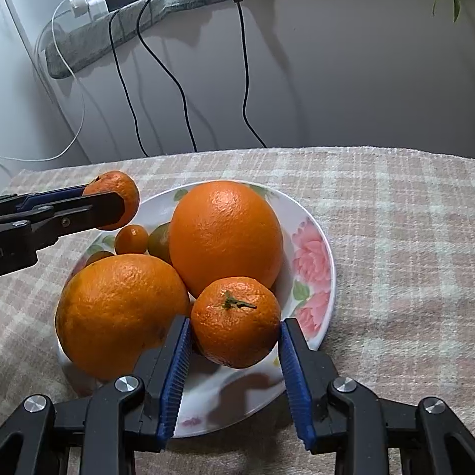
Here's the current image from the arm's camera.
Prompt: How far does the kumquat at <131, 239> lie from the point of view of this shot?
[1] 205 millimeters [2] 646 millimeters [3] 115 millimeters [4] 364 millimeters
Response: [1]

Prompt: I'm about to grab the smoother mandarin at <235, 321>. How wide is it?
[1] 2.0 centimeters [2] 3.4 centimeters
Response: [2]

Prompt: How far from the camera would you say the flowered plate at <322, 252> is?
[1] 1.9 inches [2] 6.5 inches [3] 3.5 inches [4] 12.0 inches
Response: [2]

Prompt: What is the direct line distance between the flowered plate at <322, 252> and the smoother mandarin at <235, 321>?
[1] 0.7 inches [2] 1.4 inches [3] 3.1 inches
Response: [3]

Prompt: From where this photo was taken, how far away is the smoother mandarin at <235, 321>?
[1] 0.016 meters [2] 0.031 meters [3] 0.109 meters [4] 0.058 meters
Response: [3]

